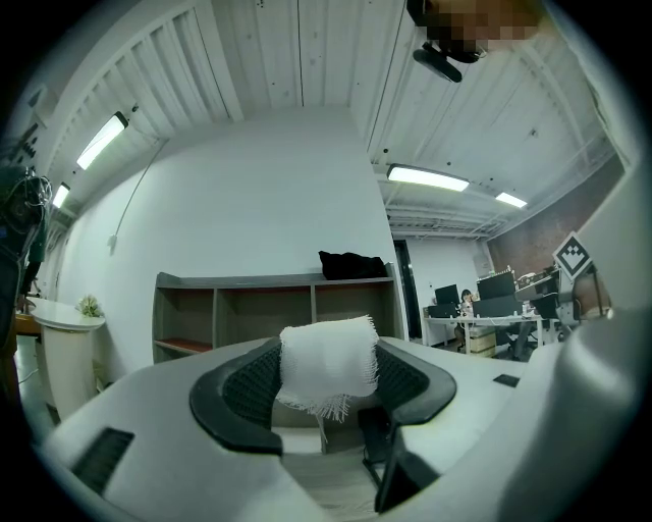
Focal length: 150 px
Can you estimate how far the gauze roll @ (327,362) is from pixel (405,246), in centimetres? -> 407.1
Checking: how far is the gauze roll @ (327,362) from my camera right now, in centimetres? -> 9.2
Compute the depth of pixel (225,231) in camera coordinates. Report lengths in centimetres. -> 63.1
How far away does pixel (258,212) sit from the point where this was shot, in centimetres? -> 66.2
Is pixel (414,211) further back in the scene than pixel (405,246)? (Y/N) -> N
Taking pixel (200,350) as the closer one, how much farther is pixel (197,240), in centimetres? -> 23.3
